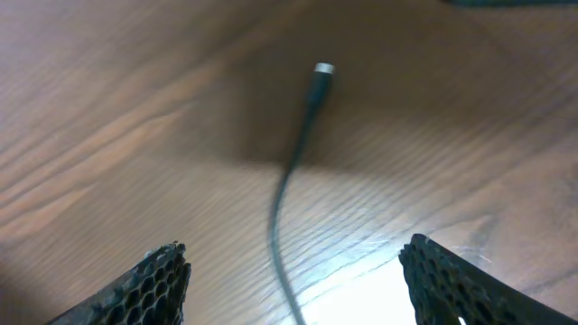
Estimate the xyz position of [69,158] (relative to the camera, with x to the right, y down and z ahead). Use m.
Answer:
(-0.170, -0.002, 0.228)

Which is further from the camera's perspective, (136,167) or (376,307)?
(136,167)

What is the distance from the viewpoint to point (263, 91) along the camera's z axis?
0.208m

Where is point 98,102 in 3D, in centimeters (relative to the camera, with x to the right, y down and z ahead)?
(-14.7, -4.6, 22.8)

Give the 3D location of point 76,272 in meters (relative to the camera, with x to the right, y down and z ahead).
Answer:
(-0.160, 0.085, 0.221)

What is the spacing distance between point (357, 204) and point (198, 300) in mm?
129

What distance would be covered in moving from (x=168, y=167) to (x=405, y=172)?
16.6cm

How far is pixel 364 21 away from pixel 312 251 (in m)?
0.160

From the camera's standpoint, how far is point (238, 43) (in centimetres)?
21.3

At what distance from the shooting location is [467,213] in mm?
182

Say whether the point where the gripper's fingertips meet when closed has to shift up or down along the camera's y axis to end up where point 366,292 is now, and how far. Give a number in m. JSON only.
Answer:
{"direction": "down", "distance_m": 0.050}

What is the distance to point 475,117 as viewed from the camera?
18.6 cm

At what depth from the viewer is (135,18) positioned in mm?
228

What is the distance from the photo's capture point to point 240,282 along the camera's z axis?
0.201 meters

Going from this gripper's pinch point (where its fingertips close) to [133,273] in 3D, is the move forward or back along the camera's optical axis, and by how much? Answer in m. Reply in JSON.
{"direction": "back", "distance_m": 0.018}

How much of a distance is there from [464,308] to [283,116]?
0.527ft

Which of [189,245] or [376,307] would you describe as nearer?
[376,307]

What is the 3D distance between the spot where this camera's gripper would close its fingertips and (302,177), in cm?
10.8

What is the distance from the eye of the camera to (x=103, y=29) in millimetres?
232

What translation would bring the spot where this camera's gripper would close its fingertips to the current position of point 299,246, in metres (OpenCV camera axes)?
(0.009, 0.022, 0.102)

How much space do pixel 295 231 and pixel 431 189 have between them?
9.2 cm

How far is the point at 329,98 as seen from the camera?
20.0 centimetres

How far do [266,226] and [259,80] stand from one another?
0.335 feet

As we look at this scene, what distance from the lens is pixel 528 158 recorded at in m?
0.179

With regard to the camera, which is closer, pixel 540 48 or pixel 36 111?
pixel 540 48
